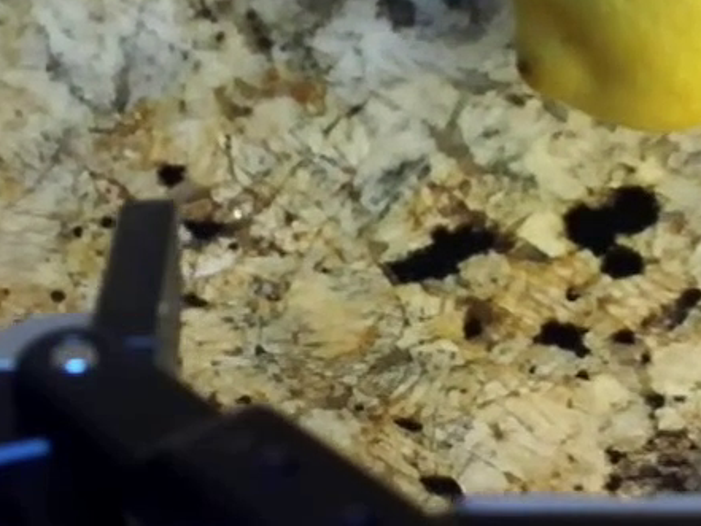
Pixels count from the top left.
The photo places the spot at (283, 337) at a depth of 31 cm.
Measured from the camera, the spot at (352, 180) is 28 cm away.
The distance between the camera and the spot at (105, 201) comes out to 28 cm.
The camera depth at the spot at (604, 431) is 33 cm.
